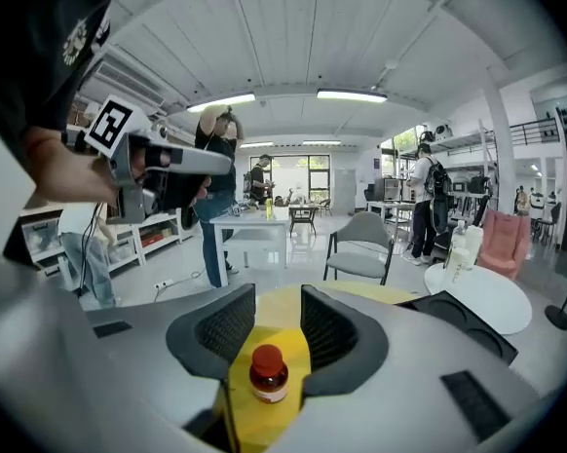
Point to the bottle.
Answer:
(270, 373)

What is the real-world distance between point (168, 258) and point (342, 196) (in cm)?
537.1

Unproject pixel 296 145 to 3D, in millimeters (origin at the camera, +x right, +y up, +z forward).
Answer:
(464, 2708, 4539)

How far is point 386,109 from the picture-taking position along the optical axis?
2.380 metres

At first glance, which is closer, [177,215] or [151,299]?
[151,299]

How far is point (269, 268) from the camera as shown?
6.316 feet

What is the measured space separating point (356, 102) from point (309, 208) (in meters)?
2.518

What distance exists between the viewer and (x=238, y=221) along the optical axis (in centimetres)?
105.6

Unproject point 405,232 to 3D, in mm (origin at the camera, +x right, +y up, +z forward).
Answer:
(2888, -186, 2974)

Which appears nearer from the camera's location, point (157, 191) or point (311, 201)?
point (157, 191)

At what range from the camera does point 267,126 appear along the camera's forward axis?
3.633 meters

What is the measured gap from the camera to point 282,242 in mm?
1098

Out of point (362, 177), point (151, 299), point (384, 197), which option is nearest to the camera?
point (151, 299)

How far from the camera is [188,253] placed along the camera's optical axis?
2.231 metres

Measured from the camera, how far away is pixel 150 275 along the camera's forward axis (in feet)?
4.978

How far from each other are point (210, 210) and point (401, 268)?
242.6cm

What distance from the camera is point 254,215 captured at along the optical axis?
124.8 cm

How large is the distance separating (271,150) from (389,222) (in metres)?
4.097
